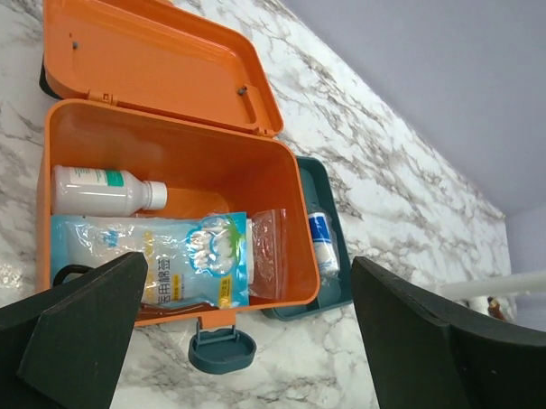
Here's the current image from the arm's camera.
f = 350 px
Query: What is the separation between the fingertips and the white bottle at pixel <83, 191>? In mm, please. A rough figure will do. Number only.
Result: 214
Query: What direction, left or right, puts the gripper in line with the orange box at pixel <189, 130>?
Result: left
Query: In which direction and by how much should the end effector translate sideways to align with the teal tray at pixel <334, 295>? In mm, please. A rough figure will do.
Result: right: 112
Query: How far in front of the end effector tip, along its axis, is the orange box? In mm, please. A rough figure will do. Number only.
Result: 167
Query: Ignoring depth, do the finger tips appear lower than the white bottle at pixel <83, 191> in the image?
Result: yes
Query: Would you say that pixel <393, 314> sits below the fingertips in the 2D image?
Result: yes
